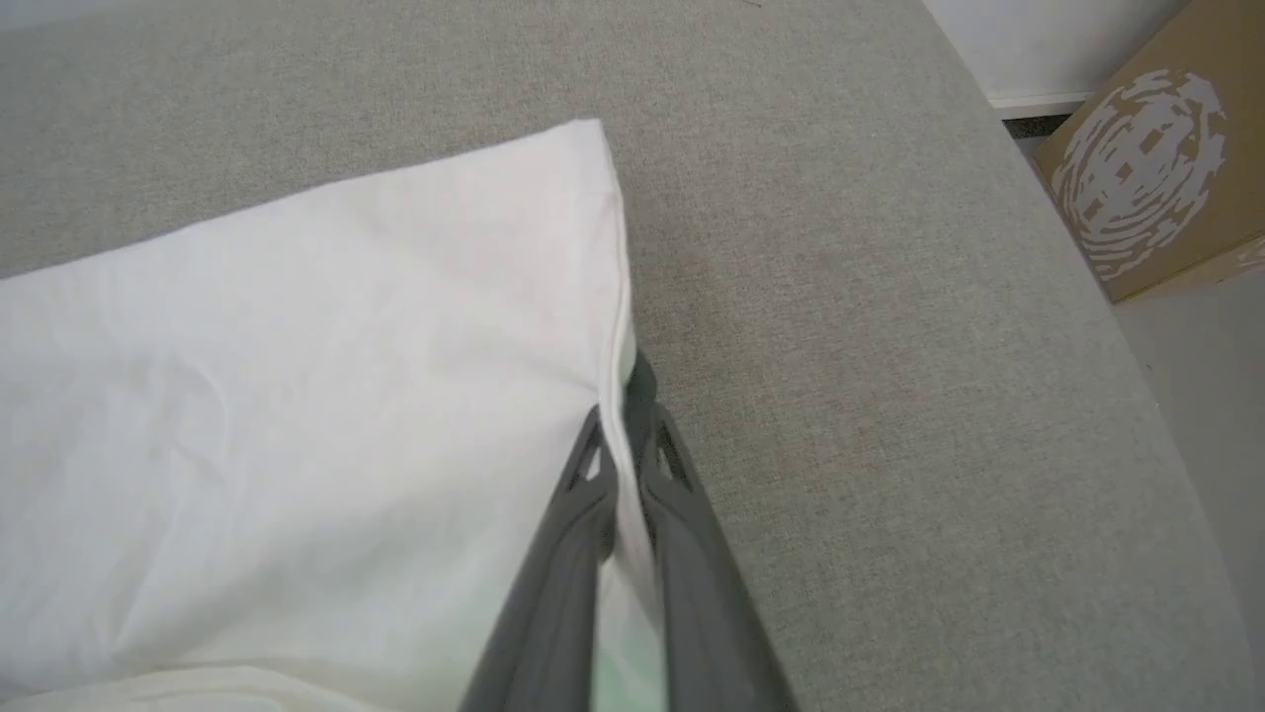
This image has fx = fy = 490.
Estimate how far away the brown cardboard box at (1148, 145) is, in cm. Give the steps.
Real span ≈ 28.6 cm
Edges: (1148, 41), (1148, 298)
Apparent span = 298 - 41 = 257 px
Distance from the camera = focal length × real span / apparent span = 490 × 28.6 / 257 = 54.5 cm
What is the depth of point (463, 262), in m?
0.163
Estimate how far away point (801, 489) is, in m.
0.156
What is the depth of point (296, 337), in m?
0.155
